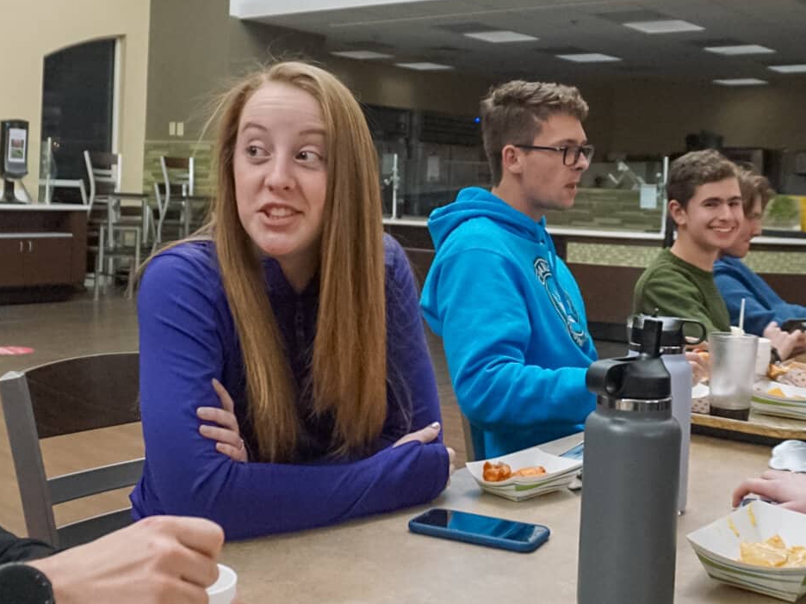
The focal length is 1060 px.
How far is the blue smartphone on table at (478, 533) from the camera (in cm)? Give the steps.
Endpoints: (411, 518), (546, 542)
Actual span ~ 16.0 cm
Apparent span = sqrt((546 - 411)**2 + (542 - 518)**2) = 137 px
Distance = focal length * actual span / apparent span = 1060 * 16.0 / 137 = 123.8 cm
